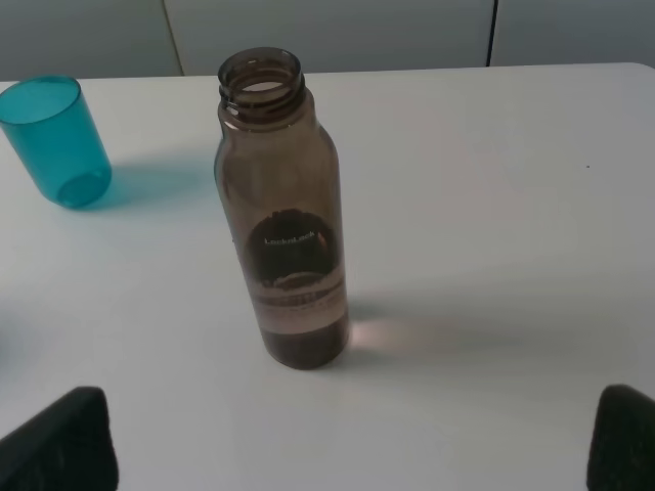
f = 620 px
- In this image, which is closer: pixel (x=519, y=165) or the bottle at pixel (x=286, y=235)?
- the bottle at pixel (x=286, y=235)
